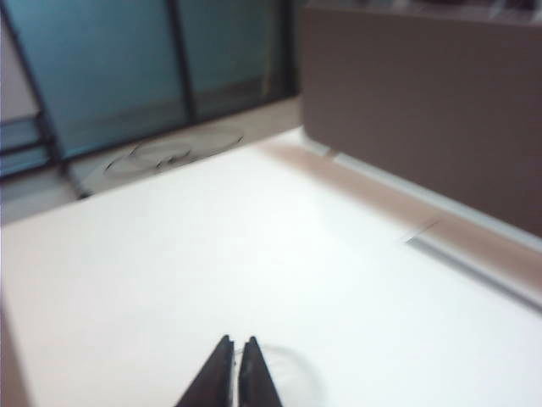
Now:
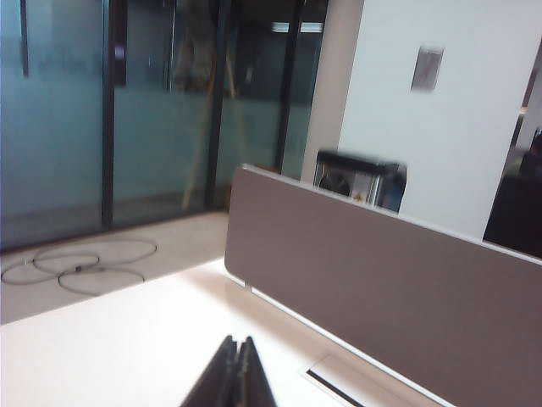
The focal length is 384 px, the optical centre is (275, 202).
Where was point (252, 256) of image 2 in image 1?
[334, 116]
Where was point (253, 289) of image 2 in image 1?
[336, 158]
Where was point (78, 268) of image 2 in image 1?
[172, 159]
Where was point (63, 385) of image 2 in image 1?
[133, 258]
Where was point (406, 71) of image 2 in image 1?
out of view
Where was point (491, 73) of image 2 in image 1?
out of view
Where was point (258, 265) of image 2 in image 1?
[342, 127]
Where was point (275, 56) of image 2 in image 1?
out of view
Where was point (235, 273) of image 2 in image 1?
[315, 139]
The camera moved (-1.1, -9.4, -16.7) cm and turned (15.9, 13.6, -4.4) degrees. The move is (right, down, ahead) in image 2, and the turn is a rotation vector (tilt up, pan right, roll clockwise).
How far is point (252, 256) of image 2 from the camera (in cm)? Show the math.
In image 1: (334, 116)
Lens distortion: small
With the camera's turn undone = (334, 116) rotated by (-15.9, -13.6, 4.4) degrees = (244, 226)
Parallax in y = 226 - 256 = -30 px
Pixels from centre = 226 - 202 = 24 px
Depth = (focal length * move down - pixels from centre * move ahead) / parallax = (384 * (-9.4) - 24 * (-16.7)) / (-30) = (-3609.6 - (-400.8)) / (-30) = -3208.8 / (-30) = 107.0 cm
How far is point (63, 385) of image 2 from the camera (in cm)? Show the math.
In image 1: (133, 258)
Lens distortion: small
With the camera's turn undone = (133, 258) rotated by (-15.9, -13.6, 4.4) degrees = (-12, 373)
Parallax in x = -12 - 63 = -75 px
Pixels from centre = -12 - 275 = -287 px
Depth = (focal length * move right - pixels from centre * move ahead) / parallax = (384 * (-1.1) - (-287) * (-16.7)) / (-75) = (-422.4 - 4792.9) / (-75) = -5215.3 / (-75) = 69.5 cm
